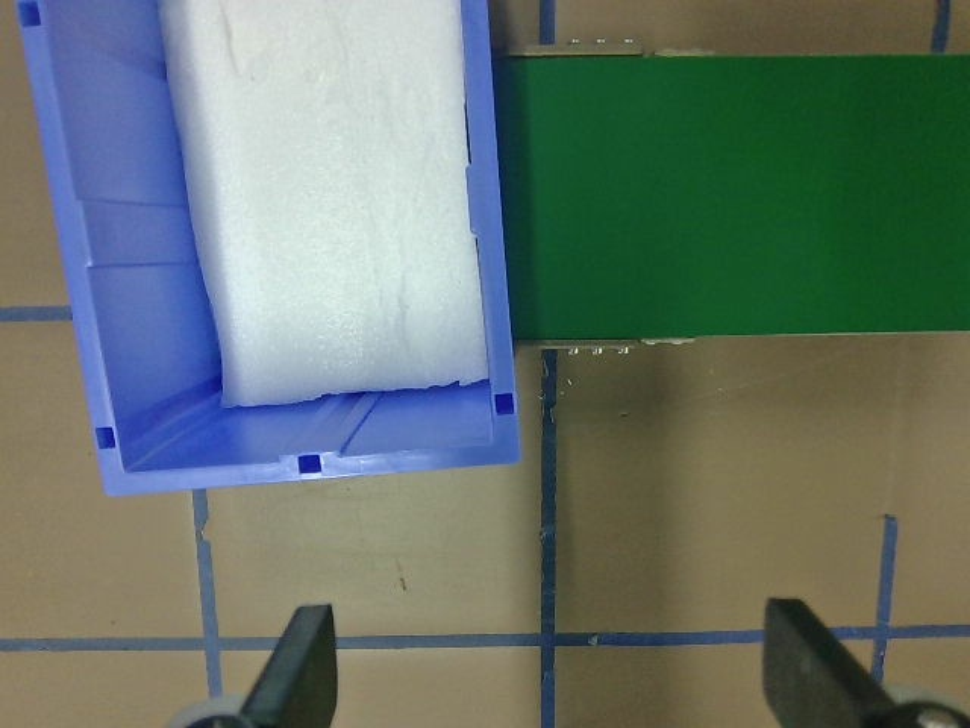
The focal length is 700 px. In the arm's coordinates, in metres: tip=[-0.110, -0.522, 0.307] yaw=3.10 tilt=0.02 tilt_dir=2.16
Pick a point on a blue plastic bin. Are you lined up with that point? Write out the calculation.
Blue plastic bin: at (162, 433)
Where the gripper would land: (513, 441)
Gap right in the picture ~ -0.182 m
Gap up in the picture ~ -0.001 m
Picture right, in the arm's axes = (cos(yaw), sin(yaw)) = (cos(3.10), sin(3.10)) = (-0.999, 0.042)
Picture up, in the arm's axes = (-sin(yaw), cos(yaw)) = (-0.042, -0.999)
Move = gap right * picture right + gap up * picture up = -0.182 * (-0.999, 0.042) + (-0.001) * (-0.042, -0.999) = (0.182, -0.007) m
Target = tip + move = (-0.110, -0.522) + (0.182, -0.007) = (0.072, -0.529) m
Length of the move = sqrt(0.182**2 + (-0.007)**2) = 0.182 m
Lined up (within 0.02 m)? 0.182 >= 0.02, so no
